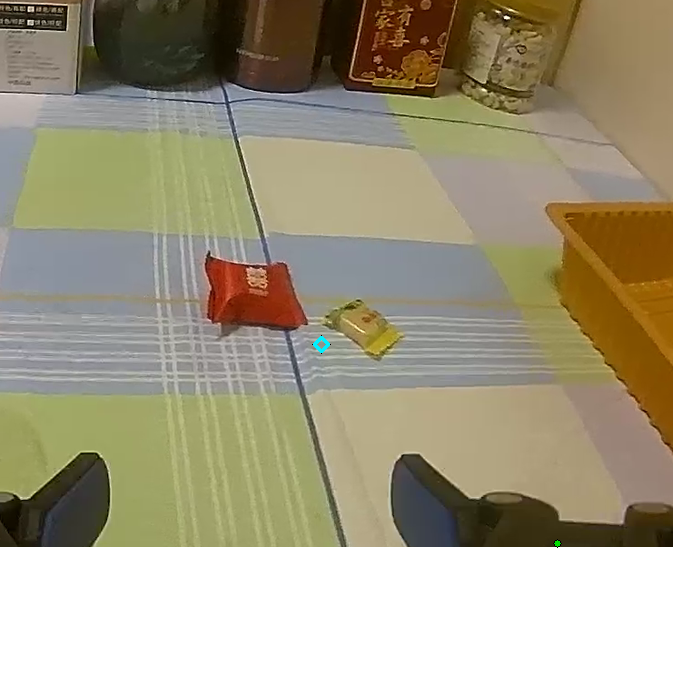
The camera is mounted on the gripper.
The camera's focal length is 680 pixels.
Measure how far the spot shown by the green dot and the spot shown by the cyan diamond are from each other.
~32.4 cm
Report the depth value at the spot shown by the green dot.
~8.8 cm
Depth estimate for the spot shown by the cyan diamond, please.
~40.9 cm
